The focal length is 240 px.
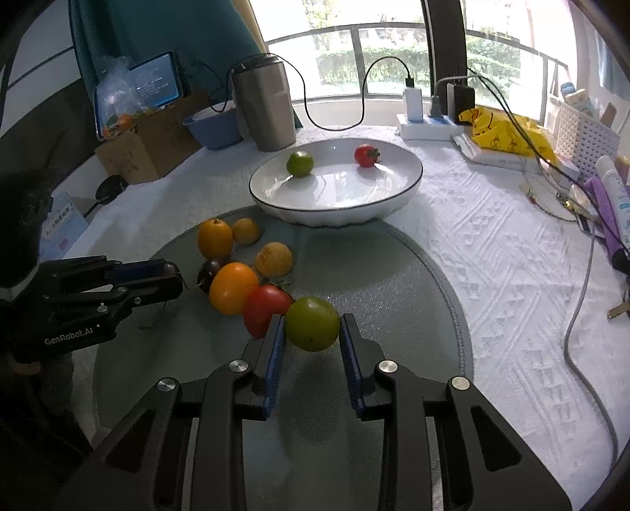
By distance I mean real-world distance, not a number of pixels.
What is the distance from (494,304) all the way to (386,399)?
0.118 meters

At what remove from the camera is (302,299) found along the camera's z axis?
0.120 meters

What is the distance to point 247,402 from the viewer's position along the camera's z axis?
6.4 centimetres

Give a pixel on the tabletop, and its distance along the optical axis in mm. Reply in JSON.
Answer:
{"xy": [492, 244], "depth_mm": 161}

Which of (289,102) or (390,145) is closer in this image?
(390,145)

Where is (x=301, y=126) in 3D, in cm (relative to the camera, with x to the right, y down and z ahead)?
(-2.1, -26.9, 45.0)

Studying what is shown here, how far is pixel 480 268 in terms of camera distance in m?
0.150

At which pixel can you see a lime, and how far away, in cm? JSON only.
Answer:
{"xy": [300, 164], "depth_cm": 26.0}

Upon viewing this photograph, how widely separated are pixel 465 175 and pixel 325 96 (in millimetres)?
1770

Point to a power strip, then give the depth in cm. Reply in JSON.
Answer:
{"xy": [427, 126], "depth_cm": 30.5}

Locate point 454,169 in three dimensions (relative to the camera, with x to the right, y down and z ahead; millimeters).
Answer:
(176, -107, 246)

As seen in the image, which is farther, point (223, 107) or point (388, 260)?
point (223, 107)

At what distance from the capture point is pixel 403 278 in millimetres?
159

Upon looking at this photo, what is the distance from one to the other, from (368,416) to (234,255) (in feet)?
0.577

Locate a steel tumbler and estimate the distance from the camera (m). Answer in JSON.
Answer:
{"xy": [265, 104], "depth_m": 0.318}

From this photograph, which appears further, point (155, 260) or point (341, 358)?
point (155, 260)

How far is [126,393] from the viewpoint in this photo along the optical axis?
126mm

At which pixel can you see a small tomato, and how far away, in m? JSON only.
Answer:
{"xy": [366, 155], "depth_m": 0.253}

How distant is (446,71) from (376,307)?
0.451m

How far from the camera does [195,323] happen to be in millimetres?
165

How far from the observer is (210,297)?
0.153 metres

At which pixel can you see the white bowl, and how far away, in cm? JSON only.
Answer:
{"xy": [378, 204], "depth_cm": 17.1}

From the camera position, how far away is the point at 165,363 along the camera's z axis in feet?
0.471
